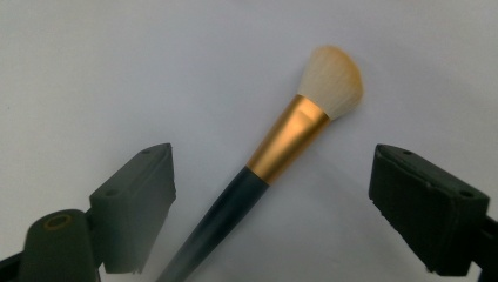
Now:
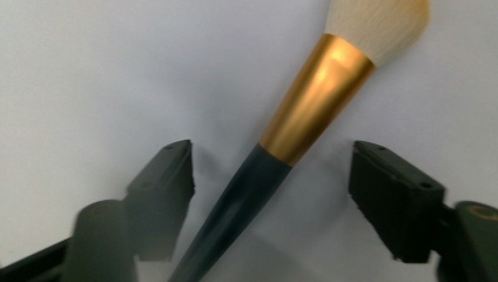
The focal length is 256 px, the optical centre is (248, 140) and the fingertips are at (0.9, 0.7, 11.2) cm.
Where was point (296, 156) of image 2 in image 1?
[272, 177]
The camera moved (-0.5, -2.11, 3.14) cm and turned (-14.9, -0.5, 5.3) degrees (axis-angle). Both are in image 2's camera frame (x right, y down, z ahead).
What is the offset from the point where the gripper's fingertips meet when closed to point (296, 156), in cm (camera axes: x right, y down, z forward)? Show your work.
In image 1: (272, 177)
Lens distortion: small
Corrected for the turn = (272, 177) rotated by (14.9, 0.5, -5.3) degrees = (274, 108)
Parallax in y = 108 - 156 = -48 px
Pixels from centre = 108 - 140 = -32 px
Depth = (focal length · move down - pixels from centre · move ahead) / parallax = (256 · (-2.11) - (-32) · 3.14) / (-48) = (-540.16 - (-100.48)) / (-48) = -439.68 / (-48) = 9.2 cm
Right of the camera = (x - centre x) · depth / focal length = (296 - 248) · 9.2 / 256 = 1.7 cm
Down from the camera = (y - centre y) · depth / focal length = (156 - 140) · 9.2 / 256 = 0.6 cm
Offset = (right, down, depth) - fingertips = (1.7, 0.6, 9.2) - (0.9, 0.7, 11.2) = (0.8, -0.1, -2.0) cm
Would closing now pinch that exact spot? yes
